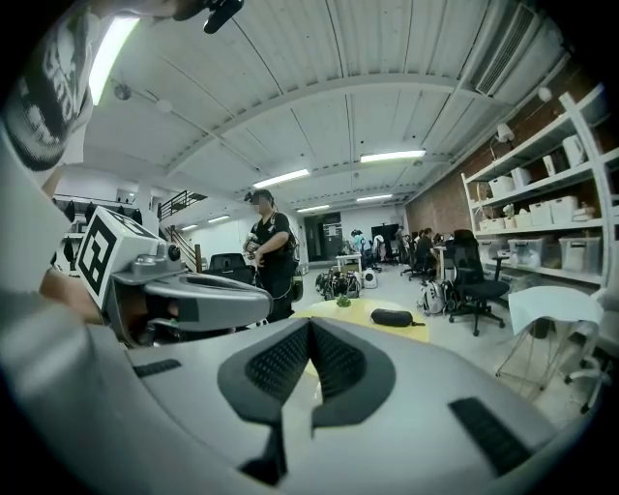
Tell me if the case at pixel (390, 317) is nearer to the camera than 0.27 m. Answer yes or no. No
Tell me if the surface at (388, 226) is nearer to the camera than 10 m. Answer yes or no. Yes
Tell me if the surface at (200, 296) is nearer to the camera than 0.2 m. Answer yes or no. Yes
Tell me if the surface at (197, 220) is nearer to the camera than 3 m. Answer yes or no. No
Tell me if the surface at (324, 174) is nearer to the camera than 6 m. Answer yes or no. Yes
